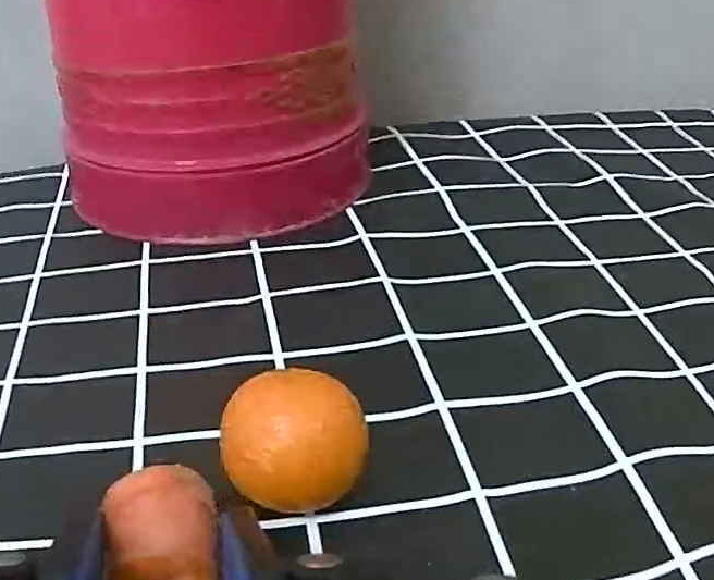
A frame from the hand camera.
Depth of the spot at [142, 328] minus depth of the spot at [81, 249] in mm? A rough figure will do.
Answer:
-55
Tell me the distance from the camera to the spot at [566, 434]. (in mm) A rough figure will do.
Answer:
234
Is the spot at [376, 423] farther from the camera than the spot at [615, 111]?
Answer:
no
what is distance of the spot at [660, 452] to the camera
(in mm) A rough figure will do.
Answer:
227
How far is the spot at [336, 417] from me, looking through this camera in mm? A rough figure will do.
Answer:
196
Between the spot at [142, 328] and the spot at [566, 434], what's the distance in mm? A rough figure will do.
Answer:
151
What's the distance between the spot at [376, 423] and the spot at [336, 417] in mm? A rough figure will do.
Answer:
45
